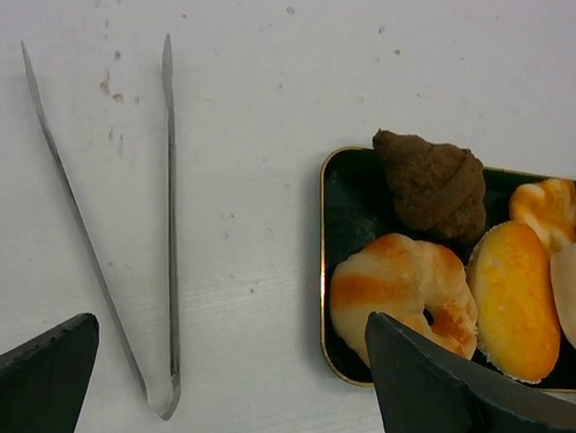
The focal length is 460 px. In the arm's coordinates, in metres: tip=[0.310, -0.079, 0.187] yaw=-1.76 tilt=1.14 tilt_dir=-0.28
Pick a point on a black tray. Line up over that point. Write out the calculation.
Black tray: at (358, 215)
Where the gripper would land: (199, 352)
Gap right in the picture ≈ 0.123 m
Gap up in the picture ≈ 0.107 m
Picture right, in the arm's axes = (cos(yaw), sin(yaw)) = (cos(-1.76), sin(-1.76)) = (-0.188, -0.982)
Picture up, in the arm's axes = (-sin(yaw), cos(yaw)) = (0.982, -0.188)
Move = gap right × picture right + gap up × picture up = 0.123 × (-0.188, -0.982) + 0.107 × (0.982, -0.188) = (0.082, -0.141) m
Target = tip + move = (0.310, -0.079) + (0.082, -0.141) = (0.392, -0.220) m
Distance to move = √(0.082² + (-0.141)²) = 0.163 m
Already lined up (within 0.02 m)? 0.163 ≥ 0.02, so no
